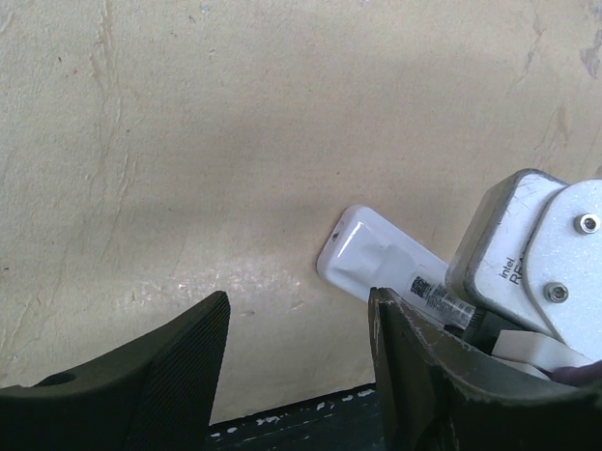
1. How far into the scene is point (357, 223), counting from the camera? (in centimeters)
23.4 centimeters.
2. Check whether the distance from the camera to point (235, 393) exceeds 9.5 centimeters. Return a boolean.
True
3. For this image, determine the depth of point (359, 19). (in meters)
0.230 meters.
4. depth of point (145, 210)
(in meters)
0.197 meters.
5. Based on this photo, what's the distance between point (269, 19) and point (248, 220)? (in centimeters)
10.1 centimeters.
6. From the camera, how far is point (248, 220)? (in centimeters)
22.1 centimeters.
